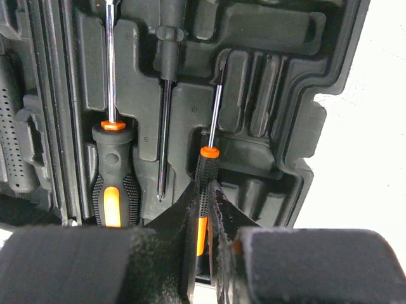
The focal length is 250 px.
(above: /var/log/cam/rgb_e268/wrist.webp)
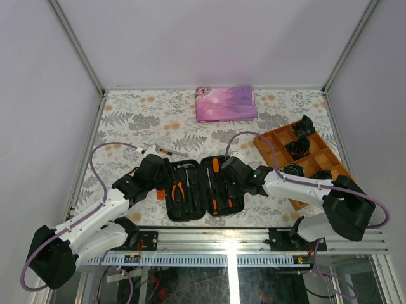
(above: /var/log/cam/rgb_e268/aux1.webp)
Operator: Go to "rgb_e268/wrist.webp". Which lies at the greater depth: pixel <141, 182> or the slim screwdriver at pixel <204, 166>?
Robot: Pixel <141, 182>
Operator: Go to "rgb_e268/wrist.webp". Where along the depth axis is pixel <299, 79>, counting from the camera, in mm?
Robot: 116 millimeters
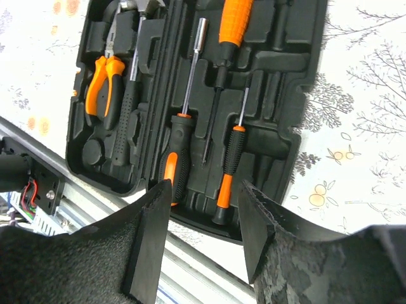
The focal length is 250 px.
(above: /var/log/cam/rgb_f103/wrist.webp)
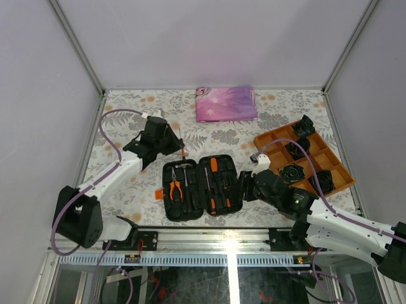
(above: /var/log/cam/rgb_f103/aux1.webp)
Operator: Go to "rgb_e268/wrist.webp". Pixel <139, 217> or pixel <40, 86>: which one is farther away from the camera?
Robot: Pixel <139, 217>
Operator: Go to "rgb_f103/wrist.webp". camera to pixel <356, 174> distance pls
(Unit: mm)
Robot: 203 millimeters
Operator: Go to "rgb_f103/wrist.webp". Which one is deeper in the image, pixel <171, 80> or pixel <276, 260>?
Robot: Pixel <171, 80>
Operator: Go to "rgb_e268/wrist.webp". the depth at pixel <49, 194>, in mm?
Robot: 212 millimeters
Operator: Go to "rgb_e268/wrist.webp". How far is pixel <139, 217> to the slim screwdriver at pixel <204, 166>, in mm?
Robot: 79 millimeters
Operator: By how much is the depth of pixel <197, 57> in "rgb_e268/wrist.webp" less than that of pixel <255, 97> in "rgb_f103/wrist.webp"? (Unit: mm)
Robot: 83 millimeters
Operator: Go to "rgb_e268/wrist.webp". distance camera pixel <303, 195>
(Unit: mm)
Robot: 132 millimeters
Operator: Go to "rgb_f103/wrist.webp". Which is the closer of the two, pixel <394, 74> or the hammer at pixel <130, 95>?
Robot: Pixel <394, 74>
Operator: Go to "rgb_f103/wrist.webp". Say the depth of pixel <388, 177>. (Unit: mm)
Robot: 193 millimeters
